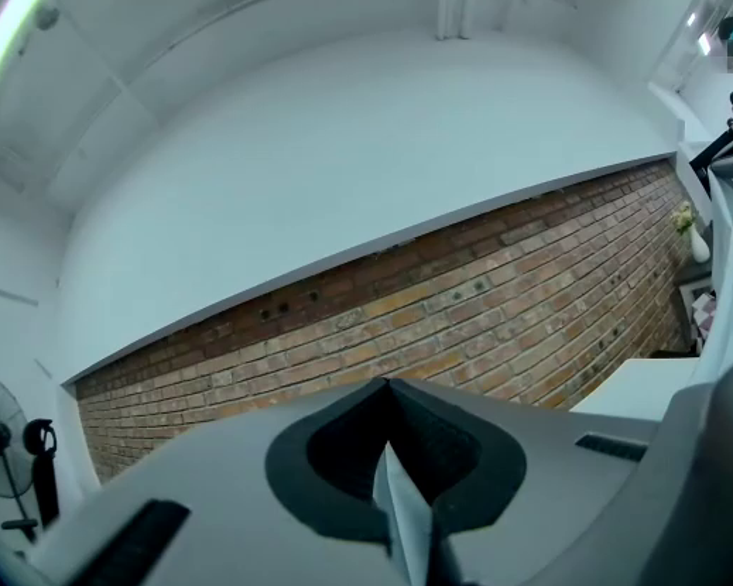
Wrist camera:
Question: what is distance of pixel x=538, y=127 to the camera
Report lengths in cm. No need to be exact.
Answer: 59 cm

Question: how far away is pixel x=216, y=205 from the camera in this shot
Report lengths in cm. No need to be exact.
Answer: 68 cm

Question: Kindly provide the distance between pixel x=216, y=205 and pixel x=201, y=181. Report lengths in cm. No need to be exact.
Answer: 21 cm

